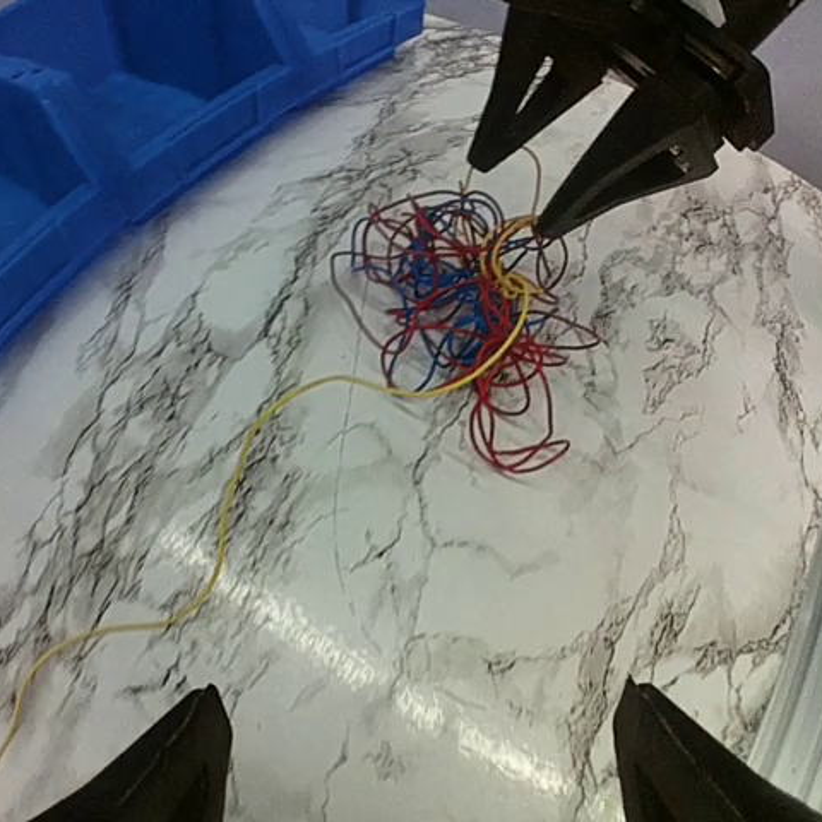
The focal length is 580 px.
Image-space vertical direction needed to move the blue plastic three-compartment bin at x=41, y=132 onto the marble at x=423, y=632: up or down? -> Down
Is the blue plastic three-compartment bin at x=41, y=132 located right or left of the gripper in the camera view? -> Left
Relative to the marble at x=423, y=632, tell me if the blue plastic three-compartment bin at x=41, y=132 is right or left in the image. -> Left
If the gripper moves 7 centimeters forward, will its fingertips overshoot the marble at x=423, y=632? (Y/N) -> N
